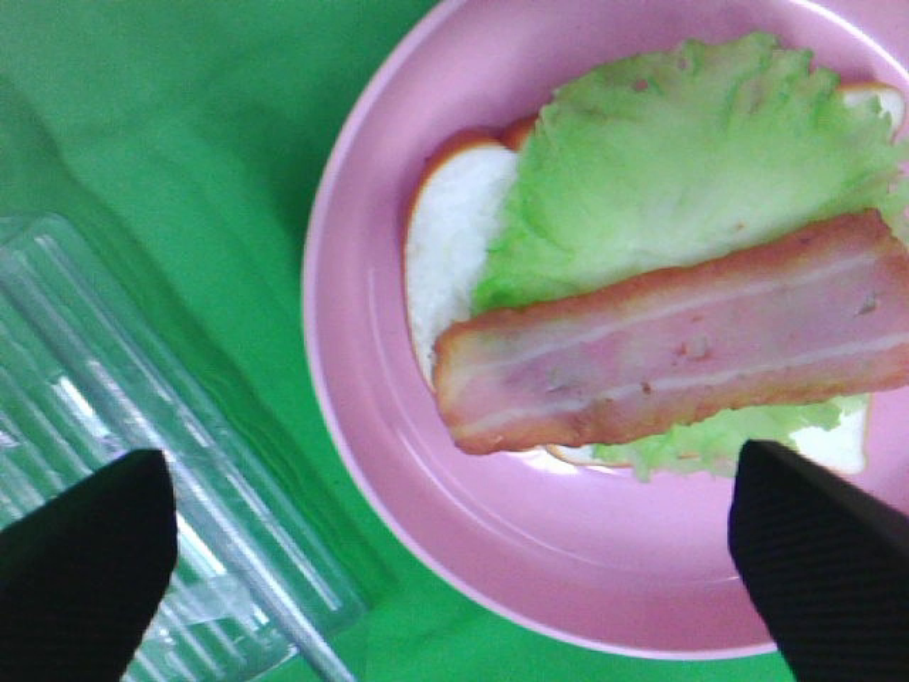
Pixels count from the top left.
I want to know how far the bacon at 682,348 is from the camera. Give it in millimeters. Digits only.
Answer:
186
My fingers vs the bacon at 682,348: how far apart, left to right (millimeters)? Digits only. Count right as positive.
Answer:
+62
